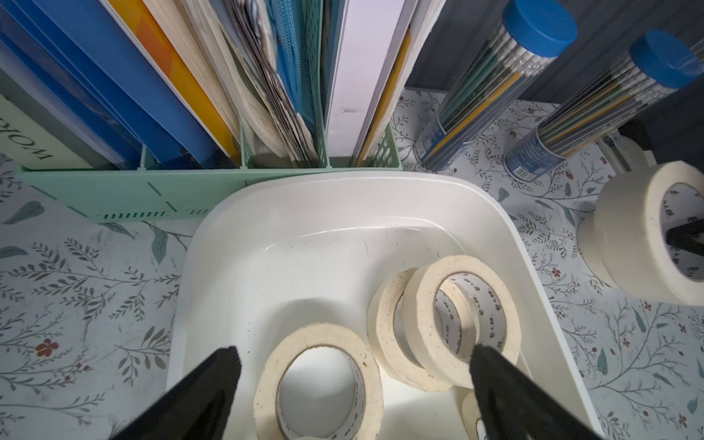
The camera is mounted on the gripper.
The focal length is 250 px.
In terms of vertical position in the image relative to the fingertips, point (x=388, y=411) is further down.
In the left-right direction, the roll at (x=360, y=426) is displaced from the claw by 0.8 cm to the right.
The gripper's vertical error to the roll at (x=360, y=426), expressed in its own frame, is 16.2 cm down.
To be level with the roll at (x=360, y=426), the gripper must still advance 5.4 cm.
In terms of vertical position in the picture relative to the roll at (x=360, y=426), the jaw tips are further up.
